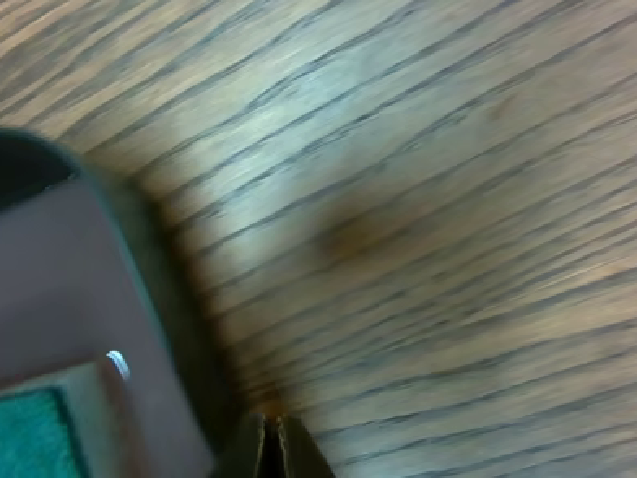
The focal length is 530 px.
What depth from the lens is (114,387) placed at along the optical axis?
146 millimetres

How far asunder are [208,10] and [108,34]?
0.094ft

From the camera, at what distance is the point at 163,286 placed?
4.91 inches

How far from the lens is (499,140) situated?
0.447ft

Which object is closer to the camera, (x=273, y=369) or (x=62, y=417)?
(x=62, y=417)

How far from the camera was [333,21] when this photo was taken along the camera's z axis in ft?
0.45

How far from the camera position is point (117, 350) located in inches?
5.68

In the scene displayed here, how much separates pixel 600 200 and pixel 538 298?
2.8 centimetres

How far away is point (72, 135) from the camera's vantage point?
0.14m

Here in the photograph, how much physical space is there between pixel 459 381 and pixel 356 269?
4.0 cm

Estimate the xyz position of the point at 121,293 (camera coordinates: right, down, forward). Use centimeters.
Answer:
(-5.5, 1.5, 14.2)

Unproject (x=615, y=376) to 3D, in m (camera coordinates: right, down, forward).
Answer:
(0.075, 0.035, 0.141)

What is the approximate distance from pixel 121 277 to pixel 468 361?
0.317ft

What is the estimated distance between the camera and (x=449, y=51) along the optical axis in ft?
0.44

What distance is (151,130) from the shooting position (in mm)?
141

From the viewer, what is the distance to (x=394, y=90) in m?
0.14

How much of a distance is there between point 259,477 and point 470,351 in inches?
3.40

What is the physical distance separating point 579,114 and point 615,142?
0.01 m

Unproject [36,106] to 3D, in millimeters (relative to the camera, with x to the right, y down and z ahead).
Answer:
(-80, -38, 142)

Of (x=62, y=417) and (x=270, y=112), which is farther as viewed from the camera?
(x=270, y=112)
